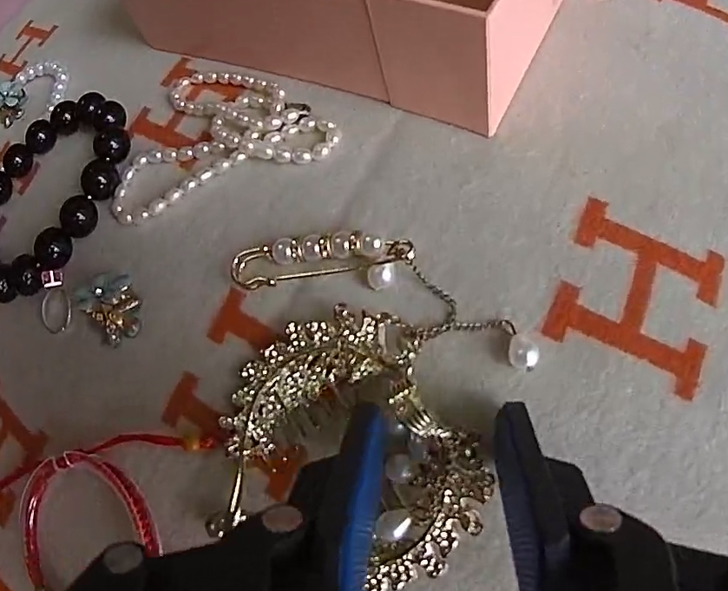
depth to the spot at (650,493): 11cm.
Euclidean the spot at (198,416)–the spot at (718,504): 14cm.
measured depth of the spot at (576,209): 14cm.
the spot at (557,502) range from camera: 8cm.
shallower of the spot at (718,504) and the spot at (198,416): The spot at (718,504).
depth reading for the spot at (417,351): 14cm.
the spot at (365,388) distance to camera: 14cm.
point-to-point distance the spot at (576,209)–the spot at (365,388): 8cm.
